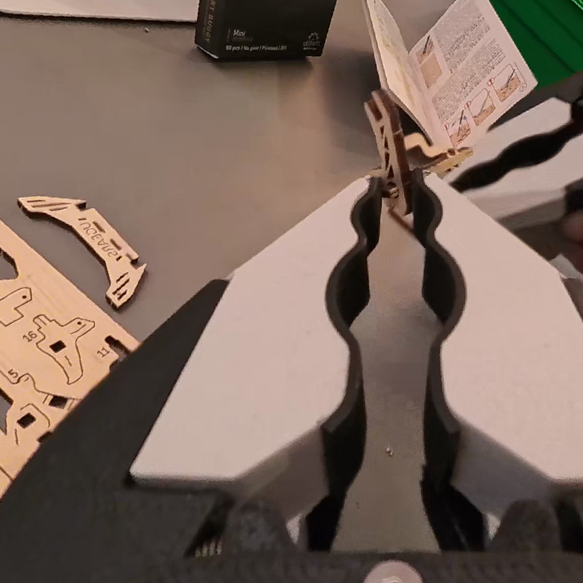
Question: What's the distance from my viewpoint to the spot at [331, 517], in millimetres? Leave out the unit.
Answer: 195

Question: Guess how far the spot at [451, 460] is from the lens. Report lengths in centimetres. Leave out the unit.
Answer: 7.1

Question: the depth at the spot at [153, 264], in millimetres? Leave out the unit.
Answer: 229

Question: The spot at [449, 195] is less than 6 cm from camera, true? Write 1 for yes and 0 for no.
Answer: 0

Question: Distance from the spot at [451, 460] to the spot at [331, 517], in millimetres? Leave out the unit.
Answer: 135

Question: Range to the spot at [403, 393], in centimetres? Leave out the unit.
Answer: 23.6

